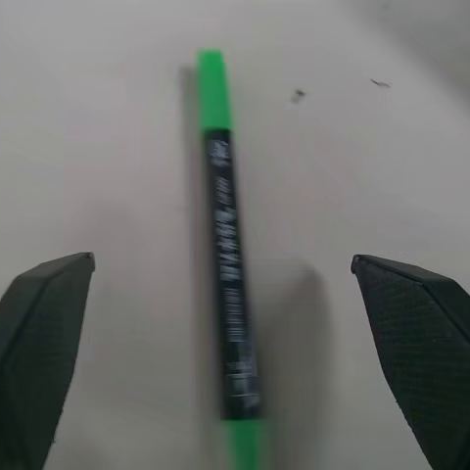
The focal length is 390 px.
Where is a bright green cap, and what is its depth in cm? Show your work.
Pixel: (211, 69)
Endpoints: (198, 91), (227, 89)
Span in pixels = sqrt((227 - 198)^2 + (91 - 89)^2) = 29 px
Actual span ≈ 1.0 cm
Depth = focal length * actual span / span in pixels = 390 * 1.0 / 29 = 13.4 cm
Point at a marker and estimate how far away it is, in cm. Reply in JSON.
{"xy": [238, 359], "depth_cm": 10.8}
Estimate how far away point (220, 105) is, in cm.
13.0
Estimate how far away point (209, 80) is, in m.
0.133
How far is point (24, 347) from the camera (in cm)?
6.3
